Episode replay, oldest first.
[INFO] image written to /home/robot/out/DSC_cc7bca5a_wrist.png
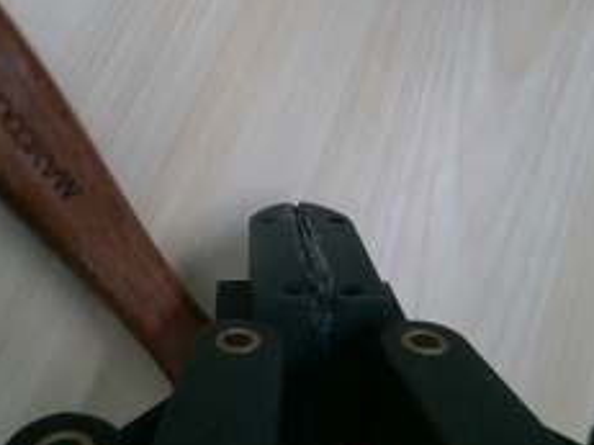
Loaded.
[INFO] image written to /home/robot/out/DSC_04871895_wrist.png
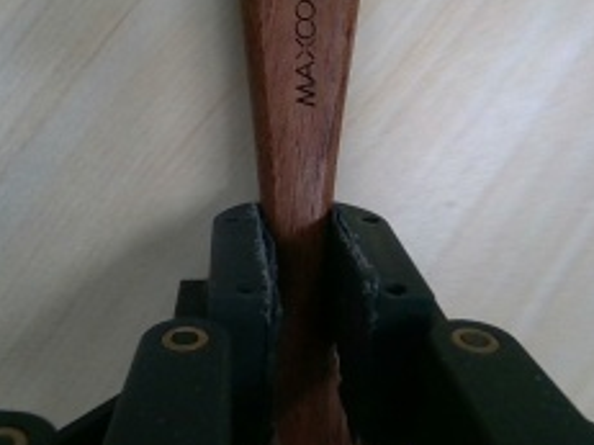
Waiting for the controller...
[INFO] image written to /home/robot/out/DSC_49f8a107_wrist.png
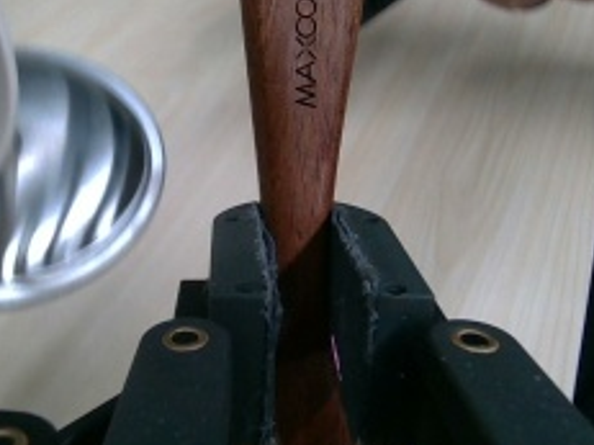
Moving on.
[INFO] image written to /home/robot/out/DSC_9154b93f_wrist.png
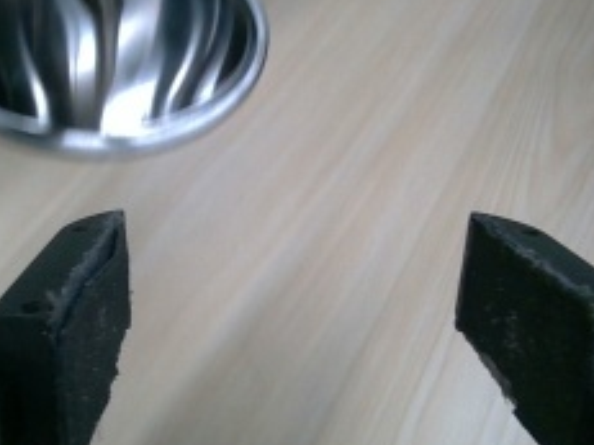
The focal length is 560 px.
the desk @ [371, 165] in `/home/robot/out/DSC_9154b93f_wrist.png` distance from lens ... 231 mm
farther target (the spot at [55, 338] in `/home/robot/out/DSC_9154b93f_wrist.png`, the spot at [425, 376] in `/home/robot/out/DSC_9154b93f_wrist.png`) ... The spot at [425, 376] in `/home/robot/out/DSC_9154b93f_wrist.png`
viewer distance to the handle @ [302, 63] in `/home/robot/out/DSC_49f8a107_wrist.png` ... 88 mm
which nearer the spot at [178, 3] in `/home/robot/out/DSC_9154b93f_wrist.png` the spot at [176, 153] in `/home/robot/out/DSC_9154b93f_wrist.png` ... The spot at [176, 153] in `/home/robot/out/DSC_9154b93f_wrist.png`
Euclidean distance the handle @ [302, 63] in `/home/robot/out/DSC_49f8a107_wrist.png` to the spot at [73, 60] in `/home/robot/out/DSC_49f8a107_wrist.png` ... 244 mm
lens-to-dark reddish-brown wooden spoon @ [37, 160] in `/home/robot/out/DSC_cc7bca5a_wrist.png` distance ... 94 mm
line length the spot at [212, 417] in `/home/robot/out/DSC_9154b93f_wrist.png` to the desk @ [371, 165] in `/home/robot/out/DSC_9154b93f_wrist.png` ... 117 mm
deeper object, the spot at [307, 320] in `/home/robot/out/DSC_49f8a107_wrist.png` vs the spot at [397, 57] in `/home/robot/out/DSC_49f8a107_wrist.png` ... The spot at [397, 57] in `/home/robot/out/DSC_49f8a107_wrist.png`
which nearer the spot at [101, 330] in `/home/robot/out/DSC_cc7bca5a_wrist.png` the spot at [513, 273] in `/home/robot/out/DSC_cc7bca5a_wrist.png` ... The spot at [101, 330] in `/home/robot/out/DSC_cc7bca5a_wrist.png`
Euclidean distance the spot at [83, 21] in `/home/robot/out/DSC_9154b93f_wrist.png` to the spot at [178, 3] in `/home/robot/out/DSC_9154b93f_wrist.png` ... 46 mm
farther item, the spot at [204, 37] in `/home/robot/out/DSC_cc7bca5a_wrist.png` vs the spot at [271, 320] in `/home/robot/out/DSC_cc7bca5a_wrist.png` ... The spot at [204, 37] in `/home/robot/out/DSC_cc7bca5a_wrist.png`
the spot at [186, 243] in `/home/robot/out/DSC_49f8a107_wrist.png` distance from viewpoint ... 246 mm
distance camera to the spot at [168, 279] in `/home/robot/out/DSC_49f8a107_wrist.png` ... 234 mm
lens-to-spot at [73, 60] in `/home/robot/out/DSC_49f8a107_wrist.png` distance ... 290 mm
